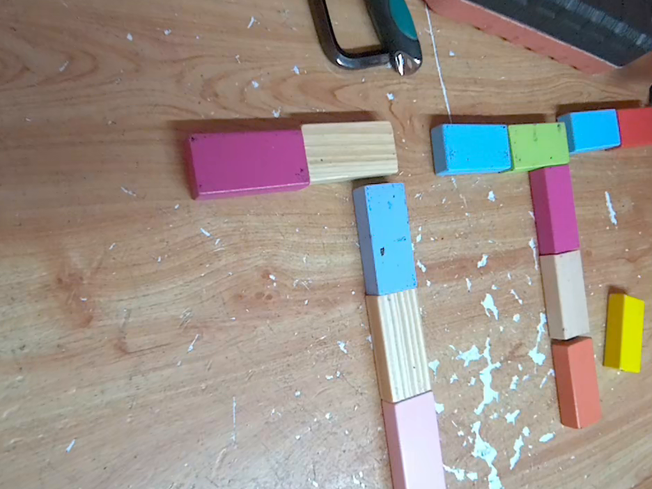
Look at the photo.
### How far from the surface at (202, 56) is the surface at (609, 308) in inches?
14.0

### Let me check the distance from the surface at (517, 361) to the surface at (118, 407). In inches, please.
10.4

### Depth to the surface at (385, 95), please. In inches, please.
11.8

